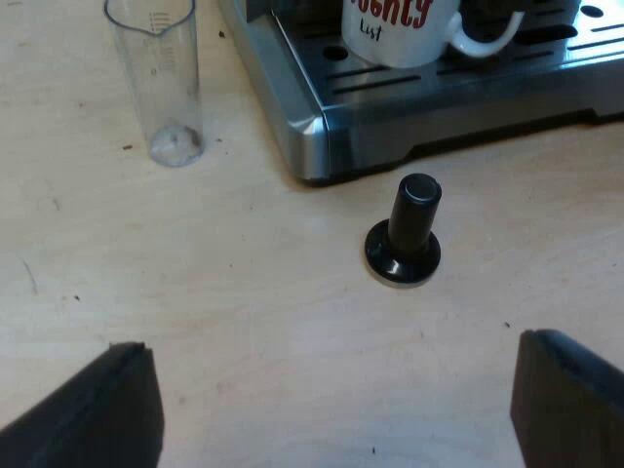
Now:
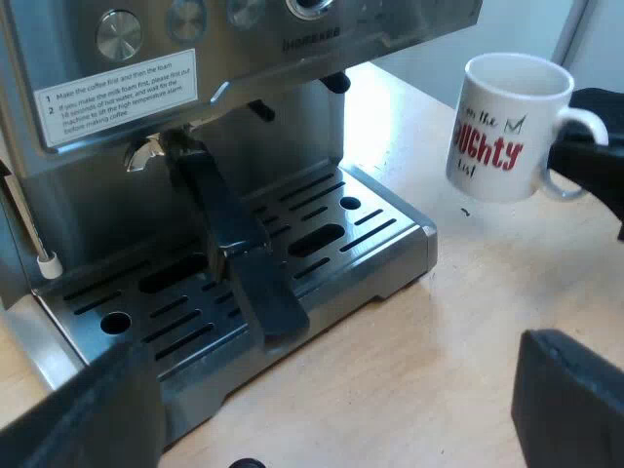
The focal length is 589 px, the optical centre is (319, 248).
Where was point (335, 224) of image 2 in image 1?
[570, 26]
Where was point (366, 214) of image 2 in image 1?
[606, 25]
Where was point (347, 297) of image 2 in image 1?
[560, 98]
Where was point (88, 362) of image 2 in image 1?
[305, 76]
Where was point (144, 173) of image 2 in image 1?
out of view
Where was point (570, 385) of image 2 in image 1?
on the gripper
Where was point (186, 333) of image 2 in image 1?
[395, 78]
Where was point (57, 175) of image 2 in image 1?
out of view
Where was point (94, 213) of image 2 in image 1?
out of view
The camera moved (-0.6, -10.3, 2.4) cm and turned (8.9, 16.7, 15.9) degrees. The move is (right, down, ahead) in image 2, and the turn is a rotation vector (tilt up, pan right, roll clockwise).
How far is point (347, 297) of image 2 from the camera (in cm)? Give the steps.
In image 1: (560, 98)
Lens distortion: small
Corrected for the turn = (560, 98) rotated by (-8.9, -16.7, -15.9) degrees = (341, 166)
Parallax in y = 166 - 297 = -131 px
Pixels from centre = 166 - 248 = -82 px
Depth = (focal length × move down - pixels from centre × move ahead) / parallax = (589 × (-10.3) - (-82) × 2.4) / (-131) = (-6066.7 - (-196.8)) / (-131) = -5869.9 / (-131) = 44.8 cm
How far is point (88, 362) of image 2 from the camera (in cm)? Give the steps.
In image 1: (305, 76)
Lens distortion: small
Corrected for the turn = (305, 76) rotated by (-8.9, -16.7, -15.9) degrees = (96, 199)
Parallax in y = 199 - 362 = -163 px
Pixels from centre = 199 - 248 = -49 px
Depth = (focal length × move down - pixels from centre × move ahead) / parallax = (589 × (-10.3) - (-49) × 2.4) / (-163) = (-6066.7 - (-117.6)) / (-163) = -5949.1 / (-163) = 36.5 cm
